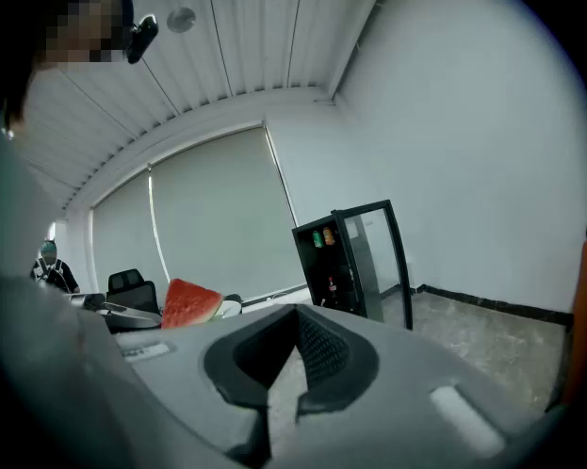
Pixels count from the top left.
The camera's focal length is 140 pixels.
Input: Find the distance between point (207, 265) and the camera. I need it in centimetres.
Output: About 144.6 cm
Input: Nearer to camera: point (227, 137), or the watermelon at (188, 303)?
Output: The watermelon at (188, 303)
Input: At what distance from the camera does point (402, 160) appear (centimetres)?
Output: About 106.4 cm
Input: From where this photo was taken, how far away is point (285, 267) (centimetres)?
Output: About 153.8 cm
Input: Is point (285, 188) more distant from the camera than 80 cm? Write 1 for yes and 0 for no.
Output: 1
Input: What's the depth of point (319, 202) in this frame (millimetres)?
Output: About 1411 mm
